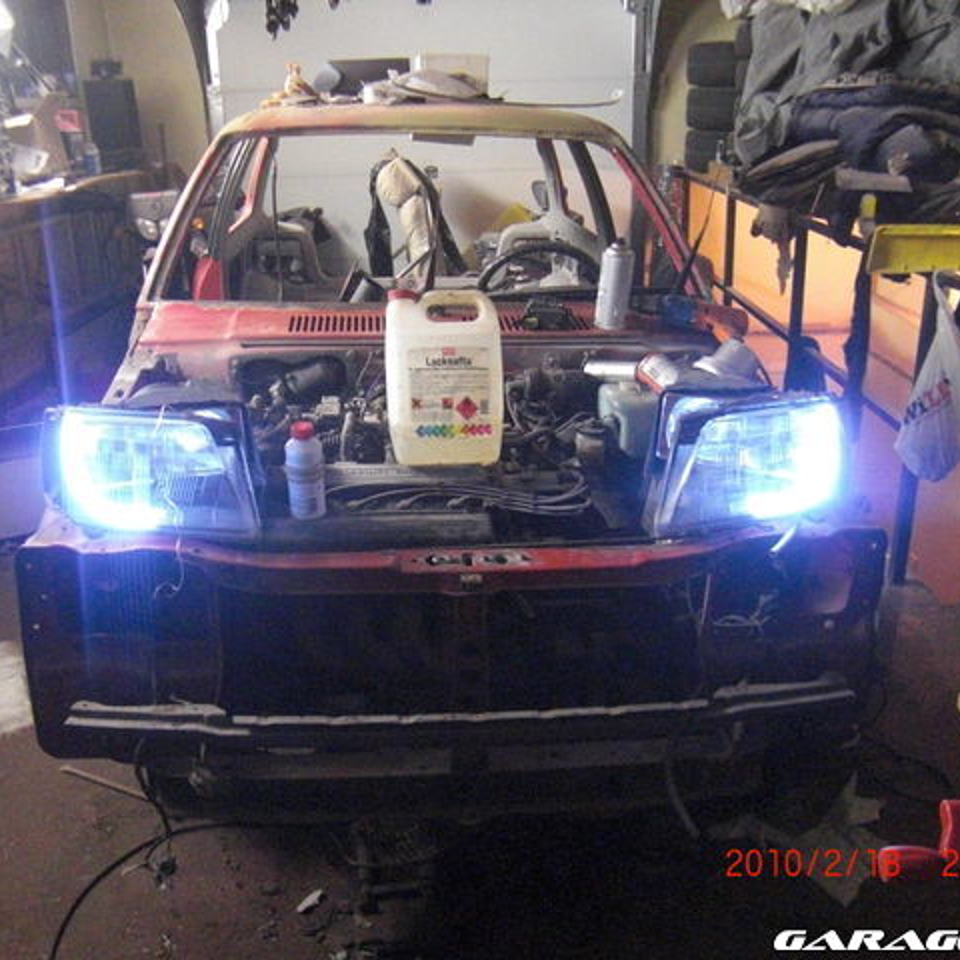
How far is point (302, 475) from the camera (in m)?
1.570
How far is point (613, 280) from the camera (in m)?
2.187
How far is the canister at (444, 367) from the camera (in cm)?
179.0
